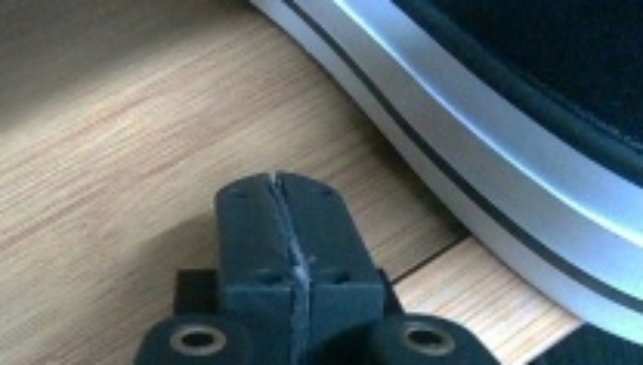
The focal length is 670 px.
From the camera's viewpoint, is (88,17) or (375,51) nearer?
(375,51)

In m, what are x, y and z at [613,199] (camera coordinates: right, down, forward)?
(0.039, 0.002, 0.099)

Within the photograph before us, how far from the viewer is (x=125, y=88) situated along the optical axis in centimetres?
13.1

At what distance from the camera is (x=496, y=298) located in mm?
110

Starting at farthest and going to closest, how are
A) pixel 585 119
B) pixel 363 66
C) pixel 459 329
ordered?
pixel 363 66 > pixel 585 119 > pixel 459 329

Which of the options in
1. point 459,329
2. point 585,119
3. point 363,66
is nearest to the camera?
point 459,329

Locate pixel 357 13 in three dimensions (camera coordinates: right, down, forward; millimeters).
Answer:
(6, -29, 120)

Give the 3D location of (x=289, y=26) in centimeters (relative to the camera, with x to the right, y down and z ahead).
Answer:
(-0.7, -3.1, 13.8)

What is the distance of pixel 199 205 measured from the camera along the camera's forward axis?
11.8 cm

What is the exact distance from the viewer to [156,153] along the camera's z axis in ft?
0.405

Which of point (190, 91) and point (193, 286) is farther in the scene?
point (190, 91)

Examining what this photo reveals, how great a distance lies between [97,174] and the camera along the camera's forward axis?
120 mm

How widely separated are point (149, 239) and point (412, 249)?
4.5 centimetres

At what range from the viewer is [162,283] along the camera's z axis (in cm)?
10.9

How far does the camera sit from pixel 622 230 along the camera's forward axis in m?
0.100

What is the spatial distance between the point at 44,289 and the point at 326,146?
0.056 m

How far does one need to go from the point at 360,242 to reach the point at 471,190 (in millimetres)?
33

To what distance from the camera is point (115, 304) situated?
4.21 inches

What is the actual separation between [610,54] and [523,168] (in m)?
0.019

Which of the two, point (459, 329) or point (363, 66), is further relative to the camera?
point (363, 66)

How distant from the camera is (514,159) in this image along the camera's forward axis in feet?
0.348

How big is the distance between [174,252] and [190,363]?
50 millimetres

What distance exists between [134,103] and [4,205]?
0.105 feet
